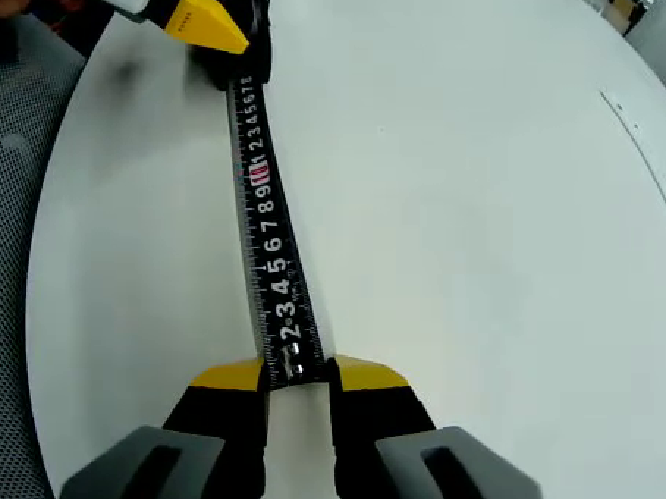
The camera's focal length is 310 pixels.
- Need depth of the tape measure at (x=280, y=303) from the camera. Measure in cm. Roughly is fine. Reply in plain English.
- Judging by eye, the tape measure at (x=280, y=303) is 12 centimeters from the camera.
